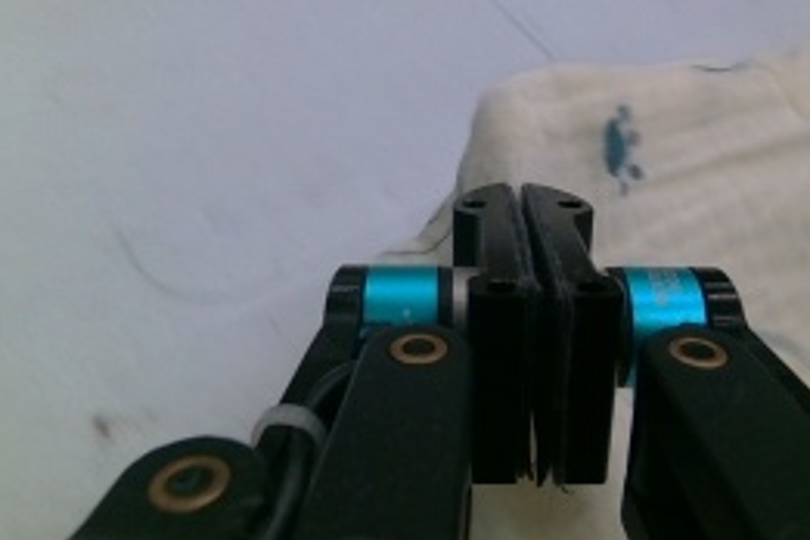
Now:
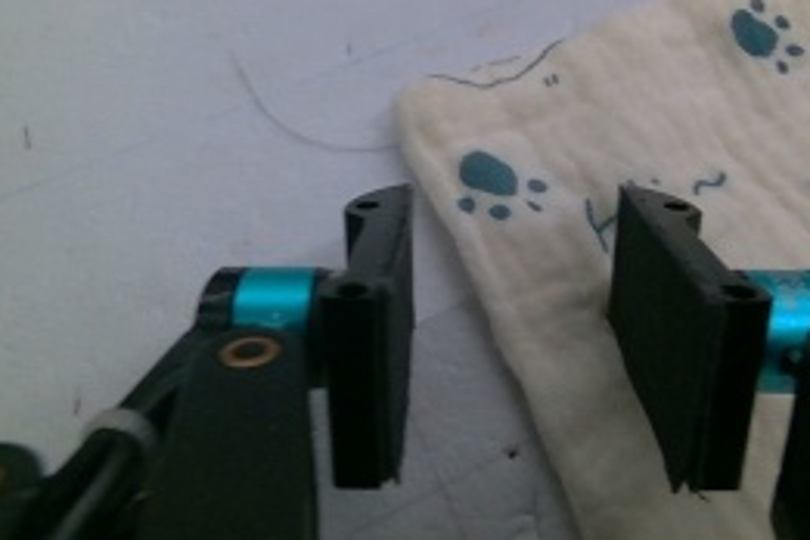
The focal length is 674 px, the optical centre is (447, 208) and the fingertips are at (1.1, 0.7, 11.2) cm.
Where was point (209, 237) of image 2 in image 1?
[92, 373]
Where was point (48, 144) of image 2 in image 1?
out of view
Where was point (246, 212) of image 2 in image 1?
[123, 352]
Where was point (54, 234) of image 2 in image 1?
out of view
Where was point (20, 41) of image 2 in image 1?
out of view
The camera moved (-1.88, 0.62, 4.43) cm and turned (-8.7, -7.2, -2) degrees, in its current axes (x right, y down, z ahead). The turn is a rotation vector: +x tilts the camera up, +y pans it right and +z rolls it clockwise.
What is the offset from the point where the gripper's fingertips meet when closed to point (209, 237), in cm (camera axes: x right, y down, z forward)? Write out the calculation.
Match in image 1: (92, 373)
Lens distortion: small, but there's too little parallax to triangulate reliably
Depth ≈ 11.8 cm
Right of the camera = (x - centre x) · depth / focal length = (209 - 447) · 11.8 / 674 = -4.2 cm
Down from the camera = (y - centre y) · depth / focal length = (237 - 208) · 11.8 / 674 = 0.5 cm
From the fingertips = (right, down, depth) - fingertips = (-4.2, 0.5, 11.8) - (1.1, 0.7, 11.2) = (-5.3, -0.2, 0.6) cm
Would the fingertips close on that exact spot? no
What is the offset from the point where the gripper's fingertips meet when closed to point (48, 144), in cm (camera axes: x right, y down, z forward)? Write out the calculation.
Match in image 1: out of view, so can't triangulate
Depth ≈ 12.9 cm
Right of the camera = (x - centre x) · depth / focal length = (48 - 447) · 12.9 / 674 = -7.6 cm
Down from the camera = (y - centre y) · depth / focal length = (144 - 208) · 12.9 / 674 = -1.2 cm
From the fingertips = (right, down, depth) - fingertips = (-7.6, -1.2, 12.9) - (1.1, 0.7, 11.2) = (-8.7, -1.9, 1.7) cm
Would the fingertips close on that exact spot? no
